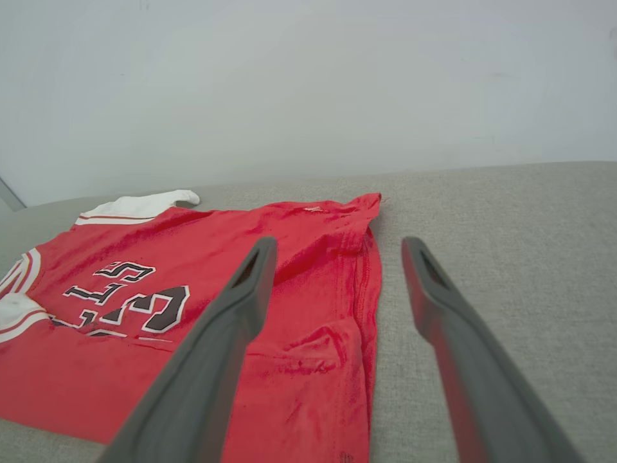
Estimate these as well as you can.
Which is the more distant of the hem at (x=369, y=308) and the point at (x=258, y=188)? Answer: The point at (x=258, y=188), by depth.
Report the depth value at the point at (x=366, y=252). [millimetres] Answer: Depth: 279 millimetres.
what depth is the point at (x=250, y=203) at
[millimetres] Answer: 415 millimetres or so.
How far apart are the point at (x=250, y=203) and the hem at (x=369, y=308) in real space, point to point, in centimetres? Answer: About 23.7 centimetres apart.
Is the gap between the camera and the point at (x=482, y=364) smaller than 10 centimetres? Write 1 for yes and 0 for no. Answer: 1
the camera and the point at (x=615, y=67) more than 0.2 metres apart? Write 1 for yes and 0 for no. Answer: 1
